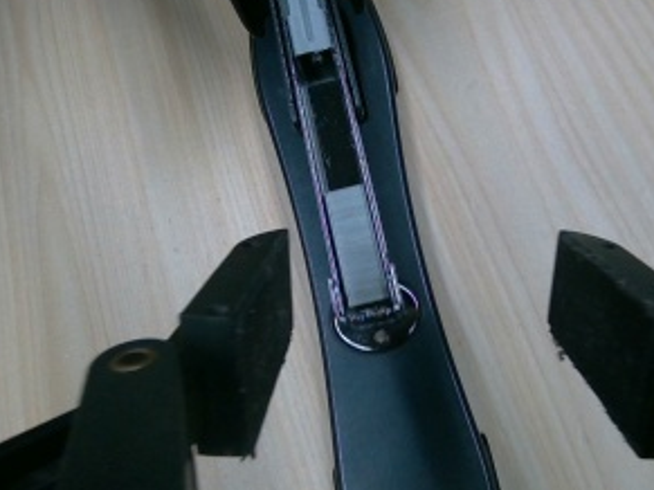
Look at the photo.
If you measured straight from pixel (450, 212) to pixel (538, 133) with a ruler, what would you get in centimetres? I get 4.6 centimetres.
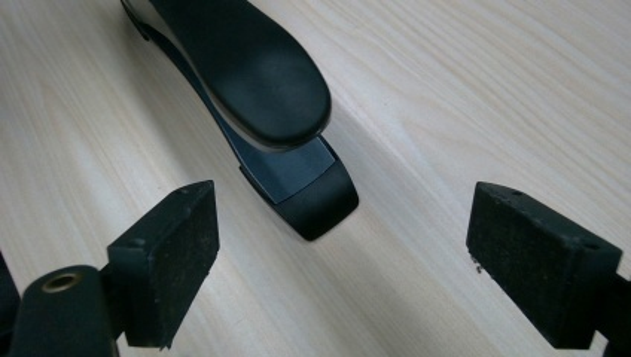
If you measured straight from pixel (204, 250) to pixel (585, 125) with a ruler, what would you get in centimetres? I get 23.0 centimetres.
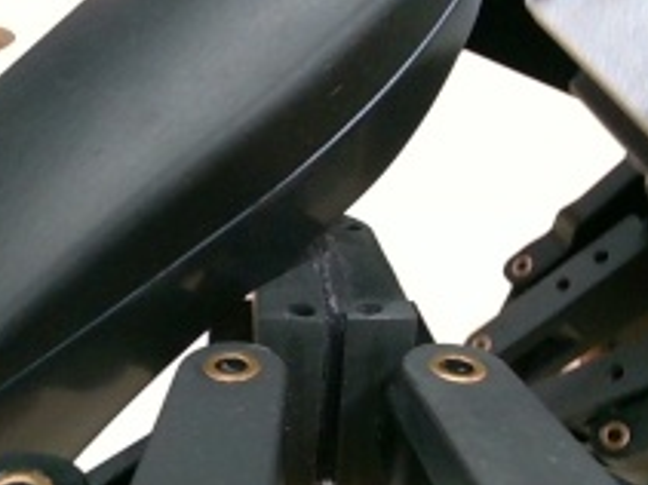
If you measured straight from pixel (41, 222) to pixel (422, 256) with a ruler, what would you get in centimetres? I get 22.4 centimetres.
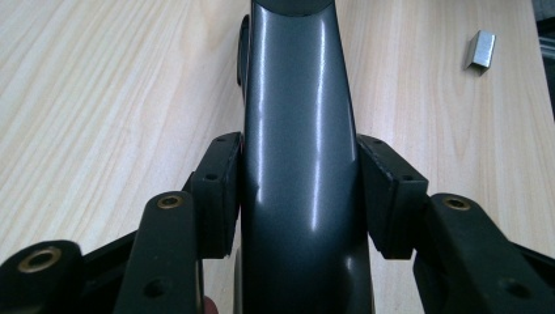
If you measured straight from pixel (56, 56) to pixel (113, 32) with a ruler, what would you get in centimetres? I get 4.1 centimetres.
